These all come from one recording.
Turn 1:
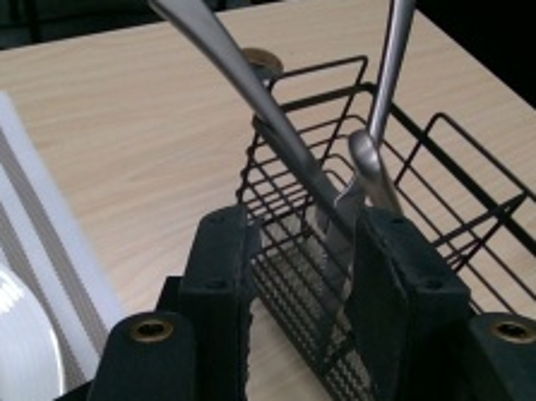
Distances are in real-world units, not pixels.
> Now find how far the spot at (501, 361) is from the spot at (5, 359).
Roughly 25.4 cm.
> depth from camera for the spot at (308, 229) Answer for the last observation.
Roughly 36.3 cm.
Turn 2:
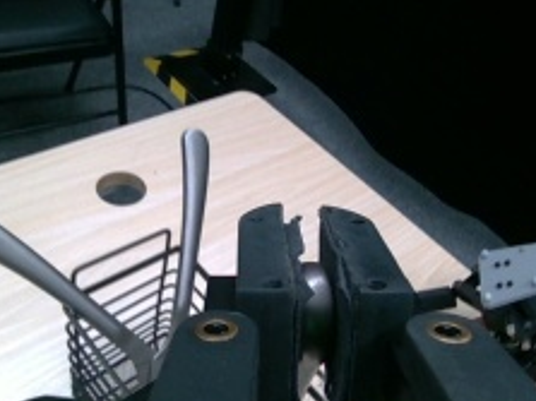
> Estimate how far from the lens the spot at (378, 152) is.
Roughly 153.2 cm.
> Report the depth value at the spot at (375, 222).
Roughly 56.5 cm.
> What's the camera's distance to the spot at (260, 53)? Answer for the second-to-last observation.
Roughly 50.6 cm.
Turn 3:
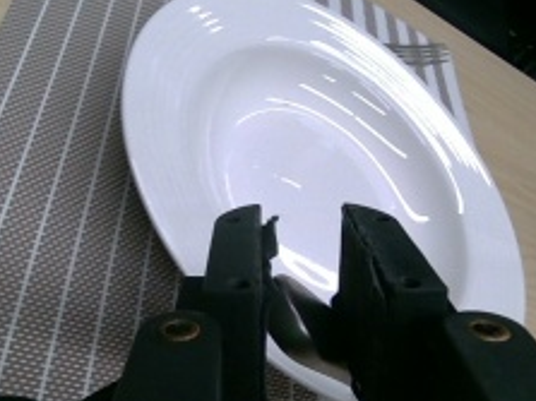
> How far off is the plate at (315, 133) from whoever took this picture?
Roughly 27.6 cm.
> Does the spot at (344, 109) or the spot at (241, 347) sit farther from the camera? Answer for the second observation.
The spot at (344, 109).
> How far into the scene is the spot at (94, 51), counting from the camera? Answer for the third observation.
Roughly 23.2 cm.
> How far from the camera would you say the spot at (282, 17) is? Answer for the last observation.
Roughly 26.5 cm.
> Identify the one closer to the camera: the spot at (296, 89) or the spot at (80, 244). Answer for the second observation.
The spot at (80, 244).
